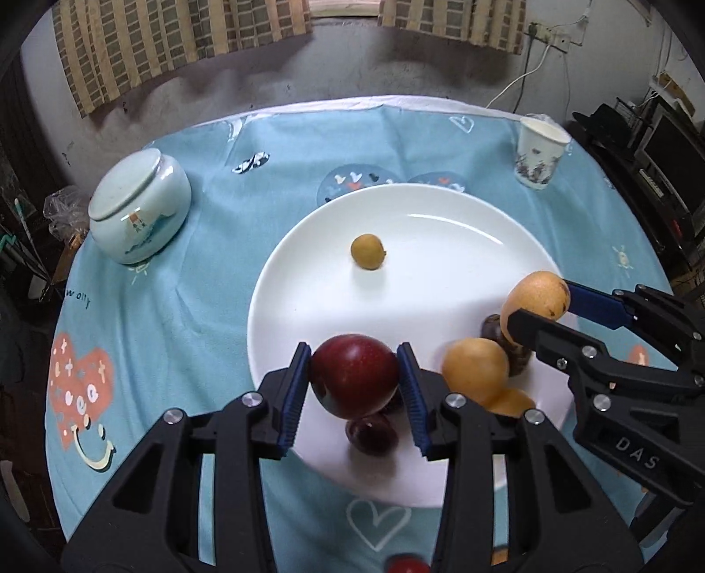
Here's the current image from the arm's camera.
> The orange fruit @ (475, 364) would end up on which side, left or right, if the picture were turned through 180°?
Left.
> If the camera fired its flash, would the dark red plum @ (354, 381) catch more of that light than the small yellow-green fruit @ (369, 251)?
Yes.
> Name the side of the small yellow-green fruit @ (369, 251) where the orange fruit @ (475, 364) isn't, left or right.
Left.
> Making a two-panel strip of the dark red plum @ (354, 381) and the paper cup @ (540, 152) arranged as they are in the photo, which panel goes on the left, the paper cup @ (540, 152) or the dark red plum @ (354, 381)?
The dark red plum.
> To tow the dark red plum @ (354, 381) farther from the lidded pale ceramic jar @ (139, 205), which way should the robot drag it, right or left?
Right.
> Sweeping the lidded pale ceramic jar @ (139, 205) farther from the small yellow-green fruit @ (369, 251): fingers go on which side of the lidded pale ceramic jar @ (139, 205), left or right, in the camera view?
Right.
